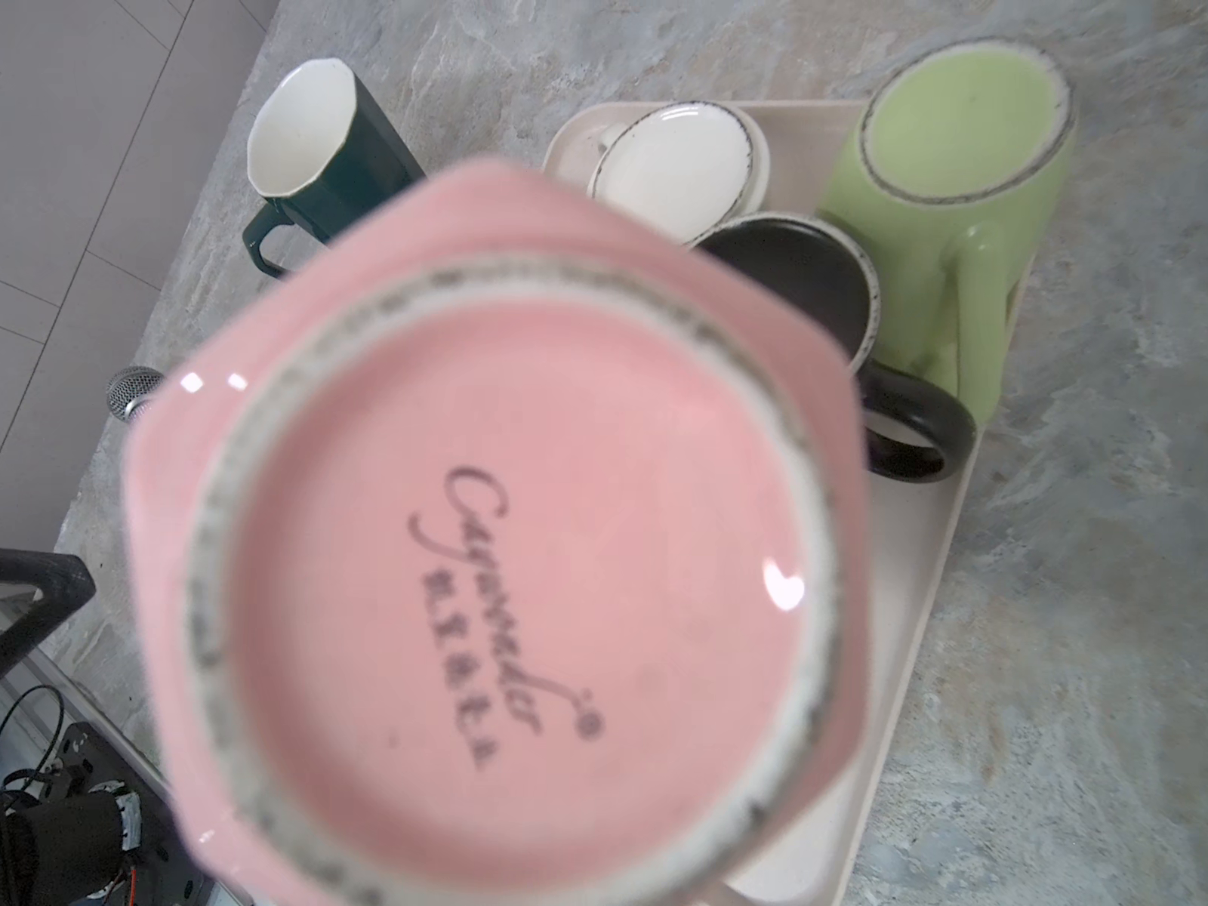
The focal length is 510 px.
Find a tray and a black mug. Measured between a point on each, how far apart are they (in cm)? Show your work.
Tray: pixel (799, 873), depth: about 22.5 cm
Black mug: pixel (799, 256), depth: about 18.0 cm
Gap across the image: about 23.8 cm
Depth gap = 22.5 - 18.0 = 4.5 cm
Straight-line distance = sqrt(gap across the image^2 + depth gap^2) = sqrt(23.8^2 + 4.5^2) = 24.2 cm
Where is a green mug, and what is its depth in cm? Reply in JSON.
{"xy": [950, 167], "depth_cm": 16.1}
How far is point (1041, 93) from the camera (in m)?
0.155
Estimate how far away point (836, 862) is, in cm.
21.9
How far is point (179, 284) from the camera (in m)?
0.509
